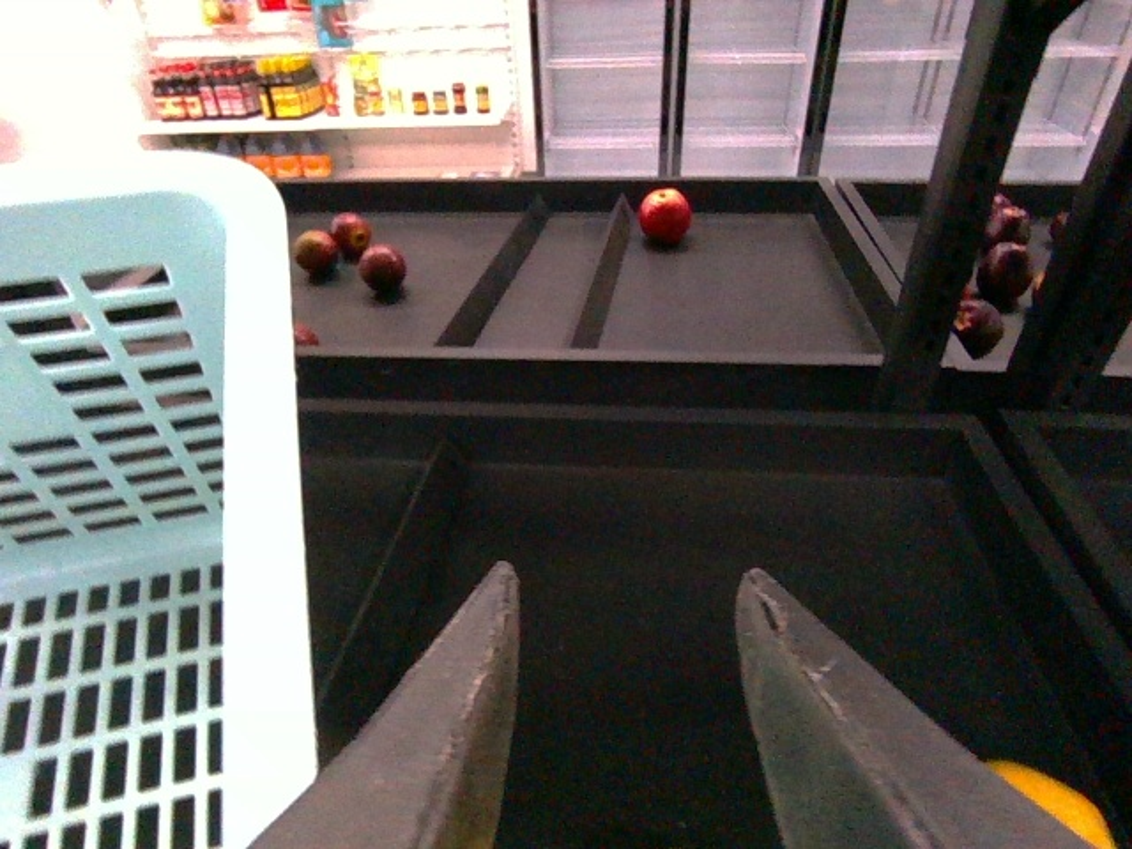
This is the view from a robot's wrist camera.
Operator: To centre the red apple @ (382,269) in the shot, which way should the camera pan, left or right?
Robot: left
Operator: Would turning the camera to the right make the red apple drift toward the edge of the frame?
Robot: yes
